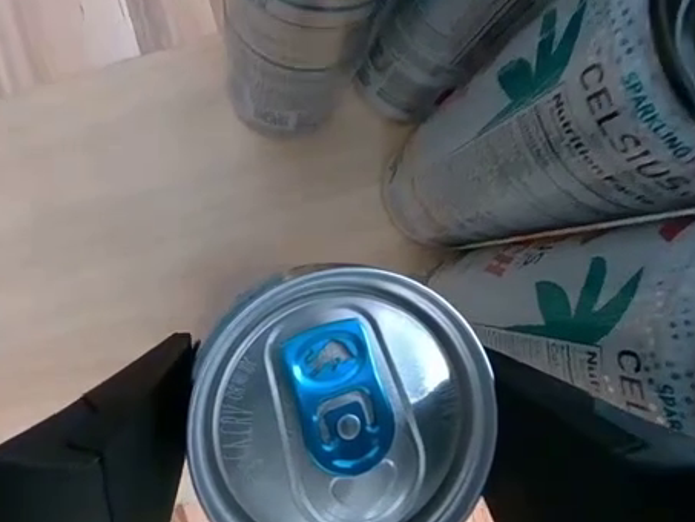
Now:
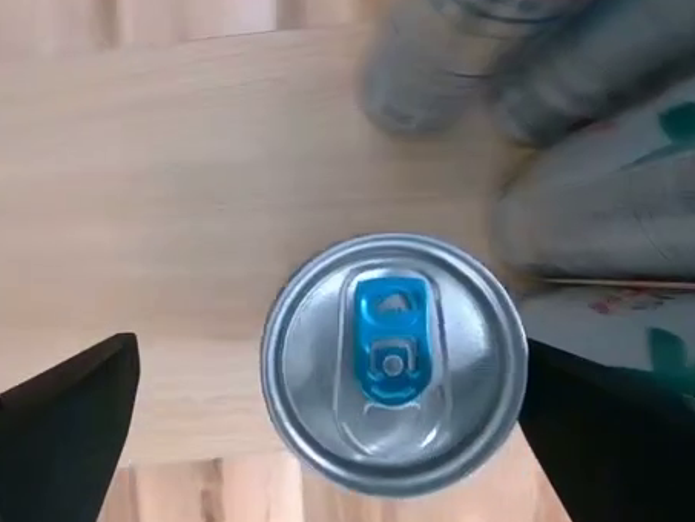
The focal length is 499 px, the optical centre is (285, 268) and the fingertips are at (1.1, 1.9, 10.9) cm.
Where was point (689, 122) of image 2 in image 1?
[521, 78]
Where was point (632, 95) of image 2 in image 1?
[480, 58]
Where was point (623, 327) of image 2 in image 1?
[516, 285]
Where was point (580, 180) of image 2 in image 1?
[450, 150]
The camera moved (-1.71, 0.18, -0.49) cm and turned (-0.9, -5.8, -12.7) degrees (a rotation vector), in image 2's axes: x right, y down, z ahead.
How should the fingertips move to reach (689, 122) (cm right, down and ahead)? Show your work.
In image 1: (521, 78)
Lens distortion: small
Corrected for the turn = (521, 78) rotated by (0.9, 5.8, 12.7) degrees = (628, 124)
Shift in x = 628 - 689 = -61 px
Pixels from centre = 628 - 285 = 343 px
Depth = (focal length · move right - pixels from centre · move ahead) / shift = (499 · (-1.71) - 343 · (-0.49)) / (-61) = (-853.29 - (-168.07)) / (-61) = -685.22 / (-61) = 11.2 cm
Right of the camera = (x - centre x) · depth / focal length = (689 - 285) · 11.2 / 499 = 9.1 cm
Down from the camera = (y - centre y) · depth / focal length = (122 - 268) · 11.2 / 499 = -3.3 cm
Offset = (right, down, depth) - fingertips = (9.1, -3.3, 11.2) - (1.1, 1.9, 10.9) = (8.0, -5.2, 0.3) cm
Would the fingertips close on that exact spot? no
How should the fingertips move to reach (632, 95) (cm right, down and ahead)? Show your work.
In image 1: (480, 58)
Lens distortion: small
Corrected for the turn = (480, 58) rotated by (0.9, 5.8, 12.7) degrees = (588, 94)
Shift in x = 588 - 632 = -44 px
Pixels from centre = 588 - 285 = 303 px
Depth = (focal length · move right - pixels from centre · move ahead) / shift = (499 · (-1.71) - 303 · (-0.49)) / (-44) = (-853.29 - (-148.47)) / (-44) = -704.82 / (-44) = 16.0 cm
Right of the camera ≈ 11.3 cm
Down from the camera ≈ -5.6 cm
Offset = (right, down, depth) - fingertips = (11.3, -5.6, 16.0) - (1.1, 1.9, 10.9) = (10.2, -7.5, 5.1) cm
Would the fingertips close on that exact spot? no
